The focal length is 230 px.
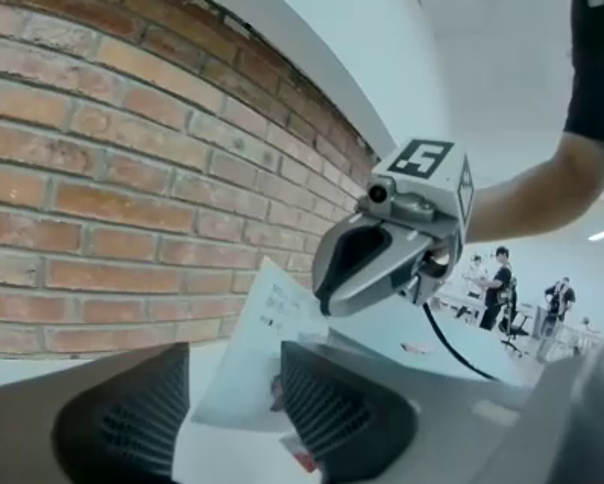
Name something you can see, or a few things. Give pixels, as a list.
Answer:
- white packet [263, 357]

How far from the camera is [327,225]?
0.766 metres

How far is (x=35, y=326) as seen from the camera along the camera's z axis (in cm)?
18.1

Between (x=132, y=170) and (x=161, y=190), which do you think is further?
(x=161, y=190)

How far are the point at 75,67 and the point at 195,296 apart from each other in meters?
0.450

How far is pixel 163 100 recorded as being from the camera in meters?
0.284

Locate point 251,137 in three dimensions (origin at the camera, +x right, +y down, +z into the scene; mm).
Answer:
(-99, -222, 447)

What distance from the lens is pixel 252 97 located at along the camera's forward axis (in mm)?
426

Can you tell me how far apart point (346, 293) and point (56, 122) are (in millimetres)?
398

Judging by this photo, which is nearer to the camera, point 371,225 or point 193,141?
point 371,225

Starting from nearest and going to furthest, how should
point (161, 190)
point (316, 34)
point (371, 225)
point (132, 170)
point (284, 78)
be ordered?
point (371, 225) → point (132, 170) → point (161, 190) → point (316, 34) → point (284, 78)

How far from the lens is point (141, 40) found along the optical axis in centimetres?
22.5

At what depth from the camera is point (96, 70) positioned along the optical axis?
0.620ft

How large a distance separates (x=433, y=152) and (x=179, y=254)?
1.298 feet

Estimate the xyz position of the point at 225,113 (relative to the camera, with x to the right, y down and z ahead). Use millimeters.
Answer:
(-136, -250, 383)

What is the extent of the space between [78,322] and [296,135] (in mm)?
617

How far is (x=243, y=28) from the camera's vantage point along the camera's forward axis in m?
0.363

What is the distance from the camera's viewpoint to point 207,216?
401mm
